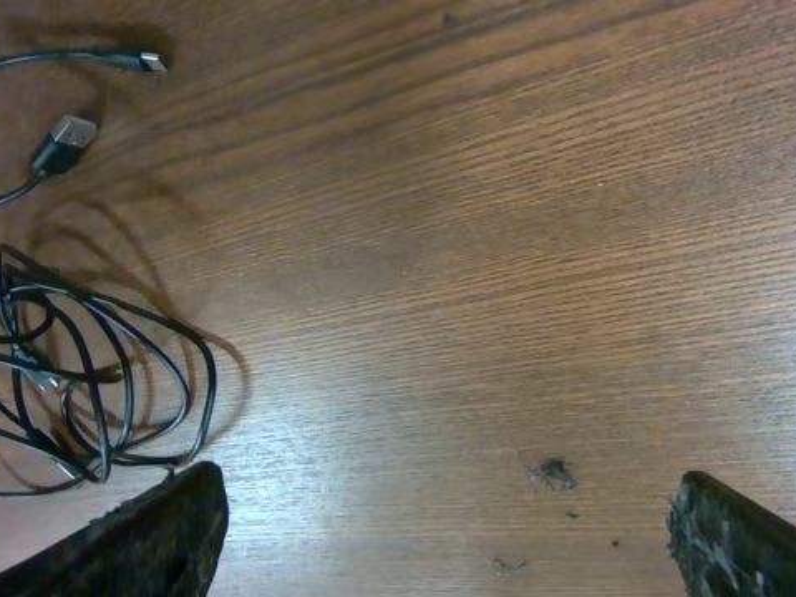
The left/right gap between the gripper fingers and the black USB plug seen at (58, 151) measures 17.2 cm left.
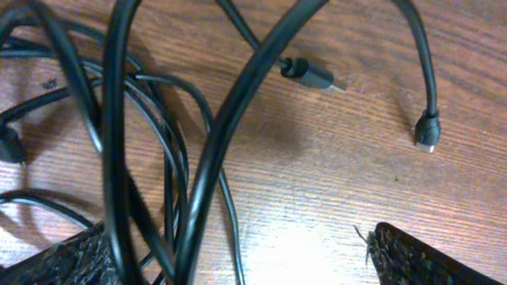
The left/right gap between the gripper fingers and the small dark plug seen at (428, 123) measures 8.9 cm right.
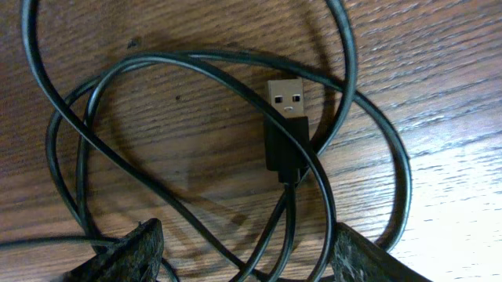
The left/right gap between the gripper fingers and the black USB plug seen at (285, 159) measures 1.3 cm right.
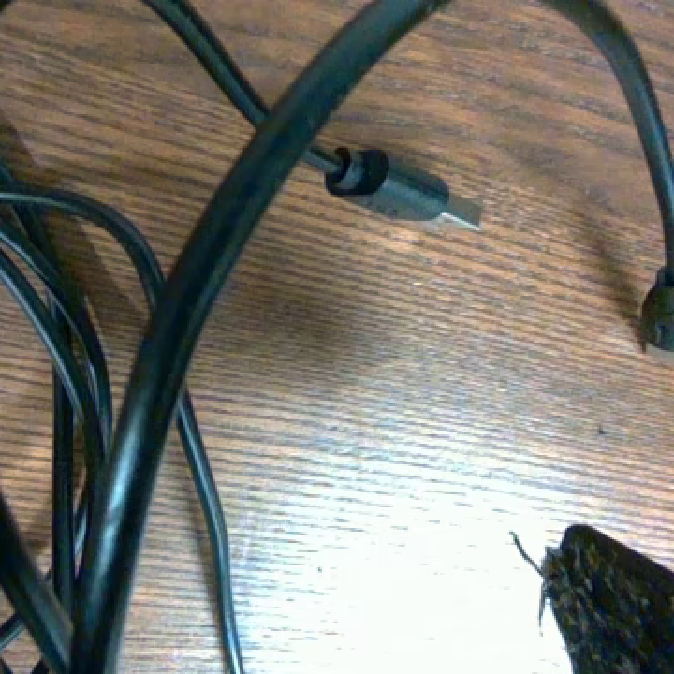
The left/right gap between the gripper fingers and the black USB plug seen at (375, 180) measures 1.9 cm right.
